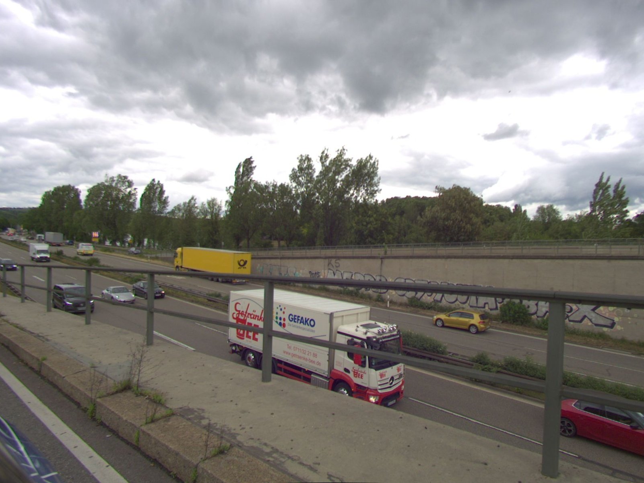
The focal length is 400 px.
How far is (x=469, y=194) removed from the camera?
4541 cm

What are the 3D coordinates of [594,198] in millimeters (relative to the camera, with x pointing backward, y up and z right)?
(-36987, 3969, 25636)

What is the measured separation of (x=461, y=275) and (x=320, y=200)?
101ft

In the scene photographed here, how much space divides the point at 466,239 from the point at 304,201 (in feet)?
96.6

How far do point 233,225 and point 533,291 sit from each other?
5030 centimetres

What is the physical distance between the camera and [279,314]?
57.9 ft

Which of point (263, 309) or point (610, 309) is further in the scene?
point (610, 309)

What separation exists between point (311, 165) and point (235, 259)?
82.6 feet

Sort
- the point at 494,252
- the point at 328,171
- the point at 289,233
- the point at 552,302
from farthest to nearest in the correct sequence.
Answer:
the point at 328,171
the point at 289,233
the point at 494,252
the point at 552,302

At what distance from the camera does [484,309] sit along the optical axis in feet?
110

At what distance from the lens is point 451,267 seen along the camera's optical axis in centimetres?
3553

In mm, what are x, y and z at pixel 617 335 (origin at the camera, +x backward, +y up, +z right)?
(-27052, -6254, 20364)

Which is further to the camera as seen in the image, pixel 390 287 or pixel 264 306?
pixel 390 287

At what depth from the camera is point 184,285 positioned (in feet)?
162

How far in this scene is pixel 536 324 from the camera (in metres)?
30.4

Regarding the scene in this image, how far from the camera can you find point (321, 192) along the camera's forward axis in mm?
67845

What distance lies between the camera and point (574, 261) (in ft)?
94.7

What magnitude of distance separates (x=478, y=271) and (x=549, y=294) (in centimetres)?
564

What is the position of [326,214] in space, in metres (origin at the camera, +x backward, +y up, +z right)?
(-64.38, 4.26, 0.73)

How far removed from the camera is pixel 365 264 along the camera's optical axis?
138 ft

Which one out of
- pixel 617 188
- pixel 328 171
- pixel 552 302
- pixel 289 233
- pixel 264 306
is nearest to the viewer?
pixel 264 306

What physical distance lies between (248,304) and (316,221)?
54.0 metres

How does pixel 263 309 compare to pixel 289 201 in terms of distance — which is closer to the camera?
pixel 263 309
